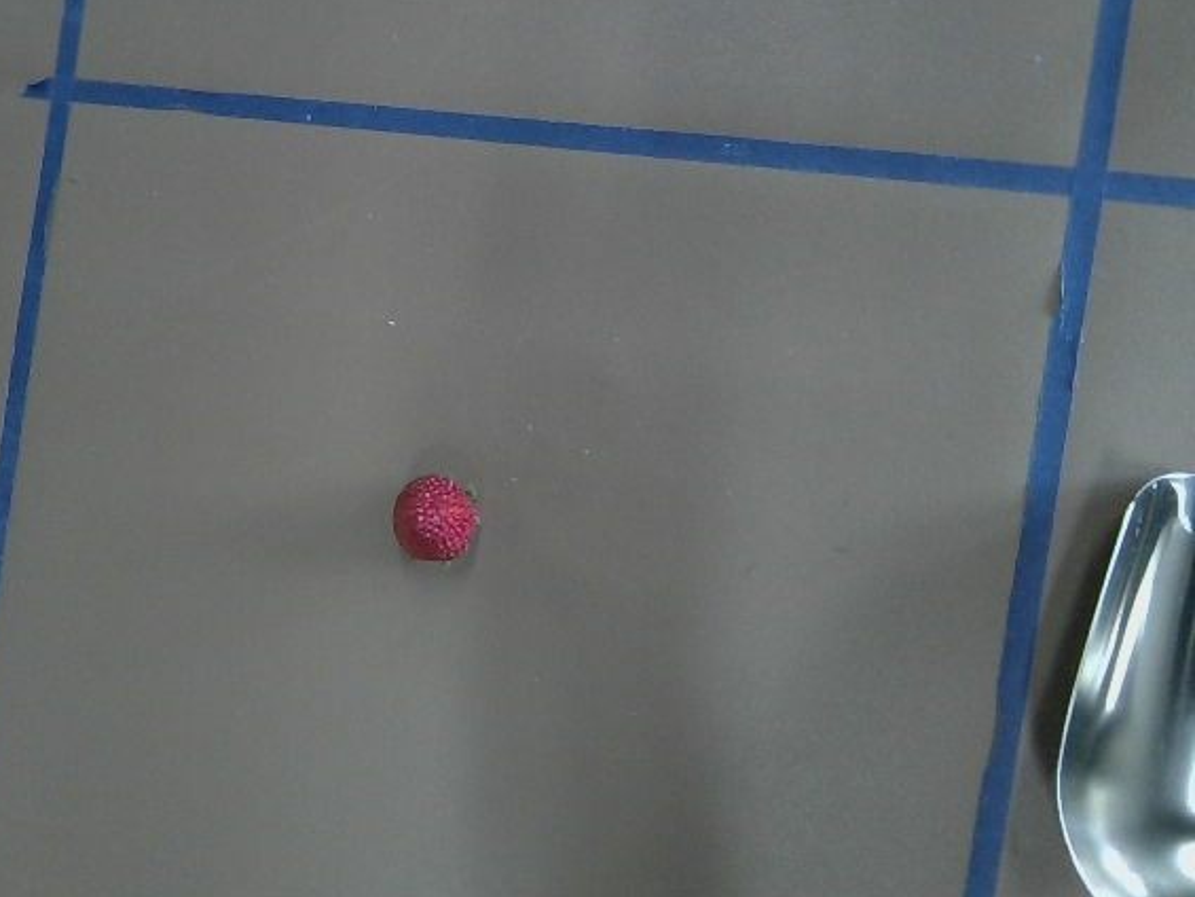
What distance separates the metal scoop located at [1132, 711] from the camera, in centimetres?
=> 31.9 centimetres.
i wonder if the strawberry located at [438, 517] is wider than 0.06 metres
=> No.
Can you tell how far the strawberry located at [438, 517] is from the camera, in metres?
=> 0.352 metres.
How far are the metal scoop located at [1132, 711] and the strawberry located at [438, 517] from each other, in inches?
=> 9.4 inches.
